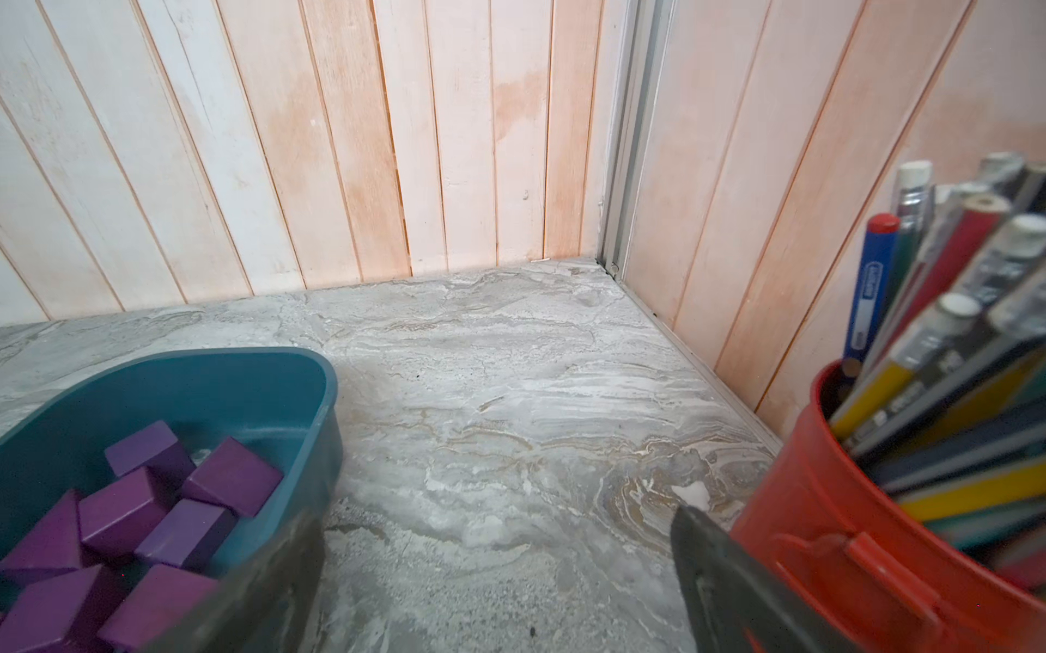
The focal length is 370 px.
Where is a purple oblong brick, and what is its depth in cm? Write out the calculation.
Position in the image: (198, 524)
Endpoints: (164, 517), (210, 557)
Apparent size = √((210 − 164)² + (557 − 517)²) = 61 px
Physical size ≈ 3.5 cm
Depth = focal length × physical size / apparent size = 370 × 3.5 / 61 = 21.2 cm
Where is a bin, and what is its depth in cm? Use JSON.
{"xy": [891, 586], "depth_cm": 10.2}
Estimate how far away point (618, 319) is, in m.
0.375
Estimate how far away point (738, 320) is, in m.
0.333
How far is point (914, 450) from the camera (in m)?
0.098
